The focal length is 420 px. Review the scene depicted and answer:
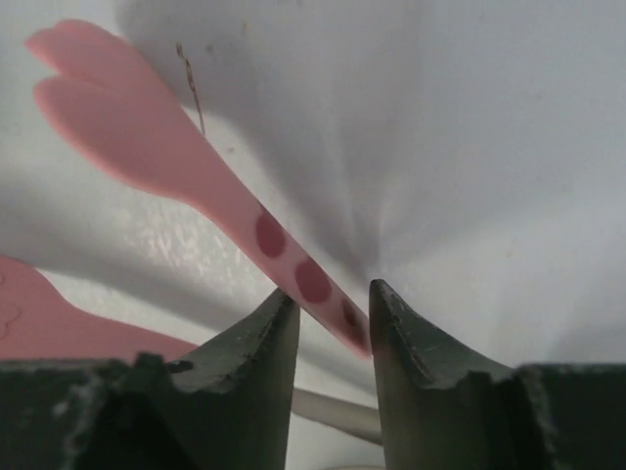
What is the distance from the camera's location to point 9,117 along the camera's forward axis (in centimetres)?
12.7

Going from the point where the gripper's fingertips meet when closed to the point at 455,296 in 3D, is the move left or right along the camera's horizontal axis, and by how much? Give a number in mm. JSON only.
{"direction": "right", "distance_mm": 48}

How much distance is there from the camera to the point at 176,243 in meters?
0.151

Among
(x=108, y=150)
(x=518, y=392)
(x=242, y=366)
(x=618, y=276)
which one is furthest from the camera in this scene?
(x=618, y=276)

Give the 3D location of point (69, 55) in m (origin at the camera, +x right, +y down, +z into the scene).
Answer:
(-0.055, -0.041, 0.098)

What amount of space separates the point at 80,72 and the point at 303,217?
0.074m

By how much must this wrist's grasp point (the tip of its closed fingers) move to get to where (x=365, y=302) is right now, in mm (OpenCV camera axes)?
(14, 8, 14)

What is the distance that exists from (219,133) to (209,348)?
0.215 ft

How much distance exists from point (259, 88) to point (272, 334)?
0.067 metres

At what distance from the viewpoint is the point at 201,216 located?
14.4 centimetres

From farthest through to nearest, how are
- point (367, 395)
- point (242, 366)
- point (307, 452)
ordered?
point (307, 452)
point (367, 395)
point (242, 366)

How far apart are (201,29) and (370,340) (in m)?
0.110

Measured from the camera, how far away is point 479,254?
14.7cm

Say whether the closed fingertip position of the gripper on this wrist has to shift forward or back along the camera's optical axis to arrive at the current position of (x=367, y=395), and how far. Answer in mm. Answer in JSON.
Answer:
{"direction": "forward", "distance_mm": 51}

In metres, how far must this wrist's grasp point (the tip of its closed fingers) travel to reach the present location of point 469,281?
0.052

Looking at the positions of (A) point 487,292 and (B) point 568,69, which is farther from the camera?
(A) point 487,292

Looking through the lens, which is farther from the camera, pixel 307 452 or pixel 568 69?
pixel 307 452

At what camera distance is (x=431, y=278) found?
0.510 ft

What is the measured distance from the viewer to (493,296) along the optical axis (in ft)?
0.521

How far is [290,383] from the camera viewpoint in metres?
0.120

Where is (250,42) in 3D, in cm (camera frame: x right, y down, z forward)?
(-1.6, -5.0, 11.0)

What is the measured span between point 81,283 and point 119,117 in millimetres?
92

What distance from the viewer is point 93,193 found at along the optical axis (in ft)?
0.463

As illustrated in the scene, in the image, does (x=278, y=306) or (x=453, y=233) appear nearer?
(x=278, y=306)

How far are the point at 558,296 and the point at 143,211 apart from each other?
0.508ft

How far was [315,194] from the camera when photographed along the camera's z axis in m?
0.136

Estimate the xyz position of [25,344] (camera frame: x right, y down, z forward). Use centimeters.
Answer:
(-9.9, 3.8, 14.9)
